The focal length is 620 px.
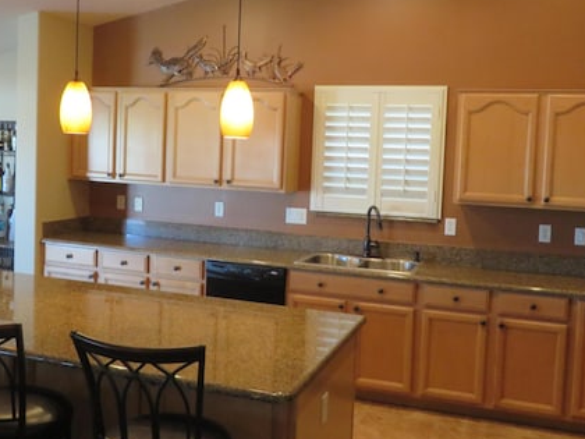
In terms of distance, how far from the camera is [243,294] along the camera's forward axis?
4172mm

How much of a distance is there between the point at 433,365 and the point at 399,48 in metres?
2.14

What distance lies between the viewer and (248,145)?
4.38 meters

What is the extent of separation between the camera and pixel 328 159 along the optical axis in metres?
4.42

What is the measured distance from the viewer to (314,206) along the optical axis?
4.50 metres

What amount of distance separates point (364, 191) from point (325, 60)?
1.00 metres

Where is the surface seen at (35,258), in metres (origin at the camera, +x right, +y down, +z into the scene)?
(-1.99, 0.30, 4.73)

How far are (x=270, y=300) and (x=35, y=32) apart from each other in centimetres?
270

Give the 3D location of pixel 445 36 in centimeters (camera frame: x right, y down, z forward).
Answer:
(104, -124, 417)

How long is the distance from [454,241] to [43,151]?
3.14m

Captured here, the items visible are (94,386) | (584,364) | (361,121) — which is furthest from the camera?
(361,121)

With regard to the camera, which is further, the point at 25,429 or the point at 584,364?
the point at 584,364

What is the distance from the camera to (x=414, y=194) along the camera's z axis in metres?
4.26

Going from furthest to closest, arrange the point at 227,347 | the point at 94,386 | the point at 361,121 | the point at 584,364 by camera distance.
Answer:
the point at 361,121 > the point at 584,364 > the point at 227,347 > the point at 94,386

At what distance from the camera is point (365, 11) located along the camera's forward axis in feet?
14.2

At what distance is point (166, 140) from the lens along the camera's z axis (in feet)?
15.1

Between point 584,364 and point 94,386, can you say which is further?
point 584,364

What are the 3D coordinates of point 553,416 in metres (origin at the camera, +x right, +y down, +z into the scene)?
(1.53, 1.15, 3.73)

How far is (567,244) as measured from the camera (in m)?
4.08

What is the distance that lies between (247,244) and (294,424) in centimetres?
274

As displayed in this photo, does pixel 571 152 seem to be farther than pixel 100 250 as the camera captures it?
No

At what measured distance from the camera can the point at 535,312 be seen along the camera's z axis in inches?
145

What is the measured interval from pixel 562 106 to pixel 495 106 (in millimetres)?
377
